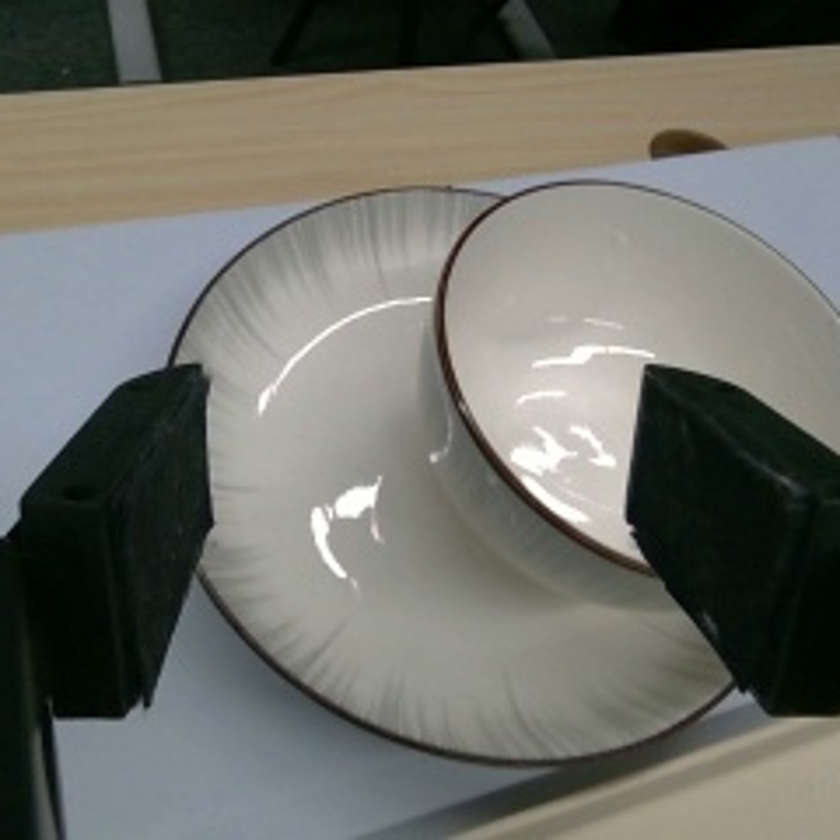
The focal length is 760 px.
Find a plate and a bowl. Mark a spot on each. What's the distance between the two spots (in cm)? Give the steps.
Plate: at (498, 673), depth ≈ 20.1 cm
Bowl: at (603, 281), depth ≈ 22.3 cm
Offset across the image ≈ 11.3 cm
Depth offset = 22.3 − 20.1 = 2.2 cm
Total distance = √(offset across the image² + depth offset²) = √(11.3² + 2.2²) = 11.5 cm
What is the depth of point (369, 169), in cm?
33.5
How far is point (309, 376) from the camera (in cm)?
24.1
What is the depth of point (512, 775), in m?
0.196
